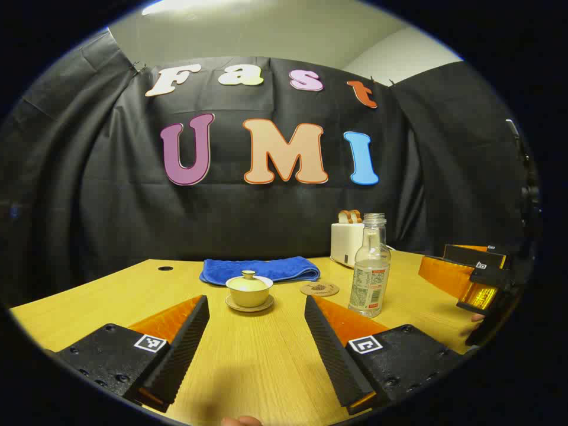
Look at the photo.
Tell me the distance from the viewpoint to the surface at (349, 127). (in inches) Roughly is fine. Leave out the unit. 31
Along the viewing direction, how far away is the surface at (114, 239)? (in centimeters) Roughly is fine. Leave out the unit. 51
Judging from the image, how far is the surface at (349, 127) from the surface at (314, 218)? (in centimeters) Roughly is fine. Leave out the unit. 53
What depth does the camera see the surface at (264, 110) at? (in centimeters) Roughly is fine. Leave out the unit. 72
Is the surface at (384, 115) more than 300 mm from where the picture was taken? Yes
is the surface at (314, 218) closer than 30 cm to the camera No
